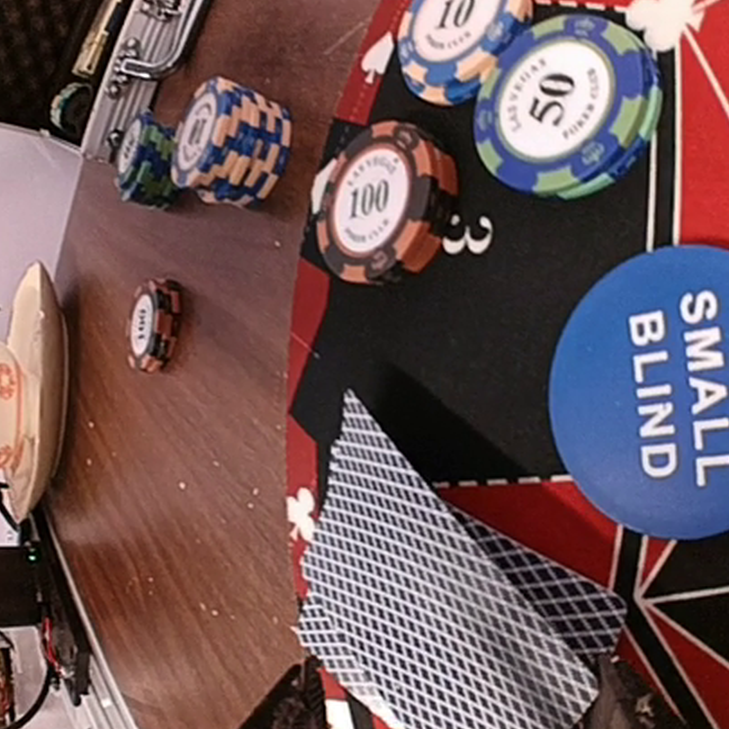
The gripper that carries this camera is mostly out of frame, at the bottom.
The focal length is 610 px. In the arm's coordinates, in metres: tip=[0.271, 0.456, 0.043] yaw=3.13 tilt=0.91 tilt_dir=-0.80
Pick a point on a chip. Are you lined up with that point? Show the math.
Chip: pixel (562, 101)
Spot straight below the gripper: (526, 666)
Error right in the picture ≈ 0.017 m
Error up in the picture ≈ 0.107 m
Picture right, in the arm's axes = (cos(yaw), sin(yaw)) = (cos(3.13), sin(3.13)) = (-1.000, 0.012)
Picture up, in the arm's axes = (-sin(yaw), cos(yaw)) = (-0.012, -1.000)
Move = error right · picture right + error up · picture up = 0.017 · (-1.000, 0.012) + 0.107 · (-0.012, -1.000) = (-0.018, -0.107) m
New position = tip + move = (0.271, 0.456) + (-0.018, -0.107) = (0.253, 0.349) m
Length of the move = √((-0.018)² + (-0.107)²) = 0.109 m
Lined up (within 0.02 m)? 0.109 ≥ 0.02, so no
